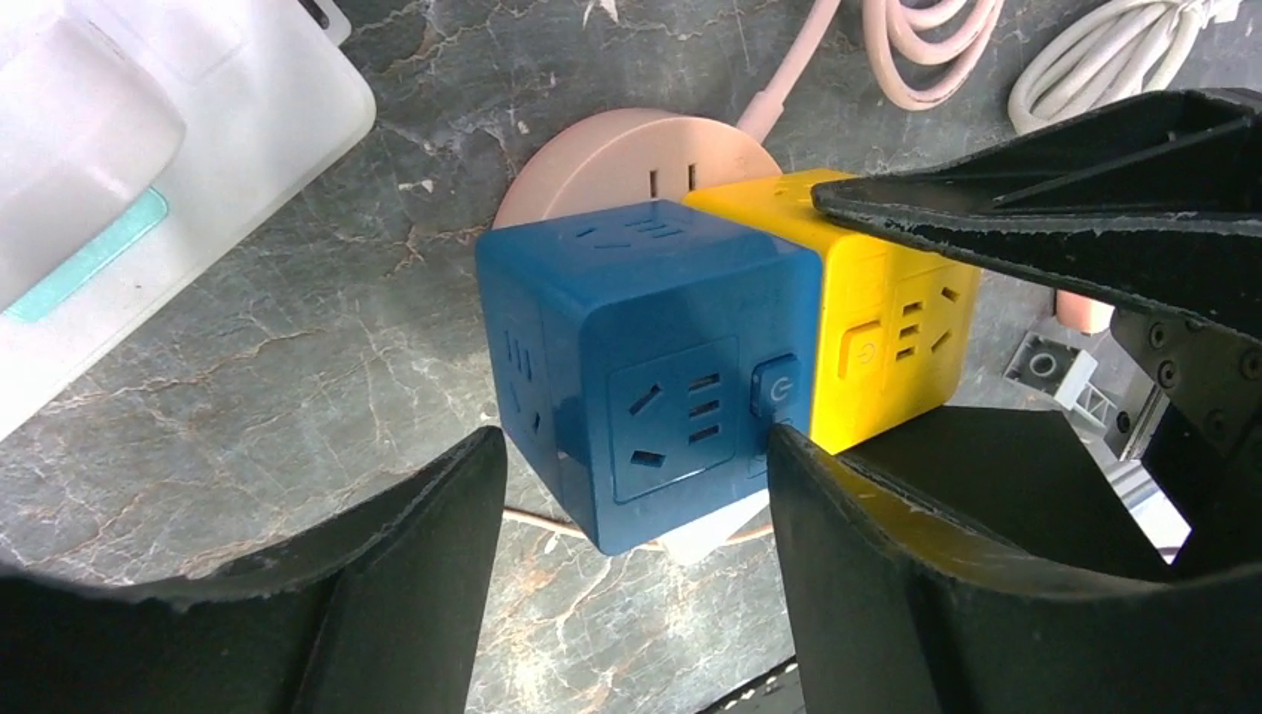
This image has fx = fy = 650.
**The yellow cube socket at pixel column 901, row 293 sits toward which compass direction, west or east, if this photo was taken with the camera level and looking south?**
west

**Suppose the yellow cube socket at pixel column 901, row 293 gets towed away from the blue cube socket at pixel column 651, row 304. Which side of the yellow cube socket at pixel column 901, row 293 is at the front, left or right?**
right

